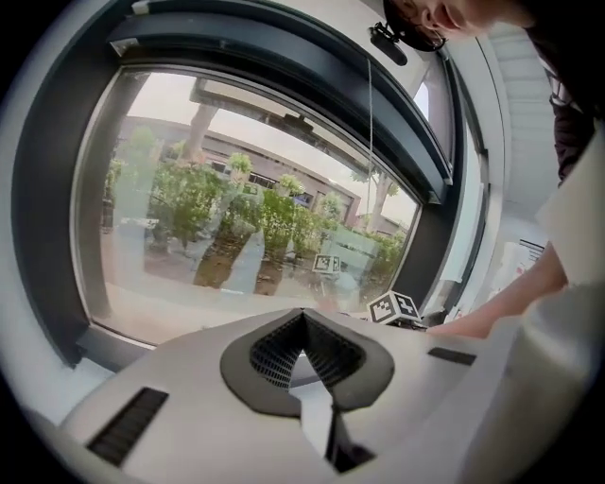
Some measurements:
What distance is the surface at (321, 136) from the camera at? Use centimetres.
approximately 22.8 cm
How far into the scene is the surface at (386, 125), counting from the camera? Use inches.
approximately 6.7 in
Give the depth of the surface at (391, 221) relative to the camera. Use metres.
approximately 0.363 m
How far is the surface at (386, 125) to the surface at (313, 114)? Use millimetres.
approximately 119 mm
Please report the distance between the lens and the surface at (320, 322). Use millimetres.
approximately 83 mm
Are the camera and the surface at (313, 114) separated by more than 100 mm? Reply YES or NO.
YES
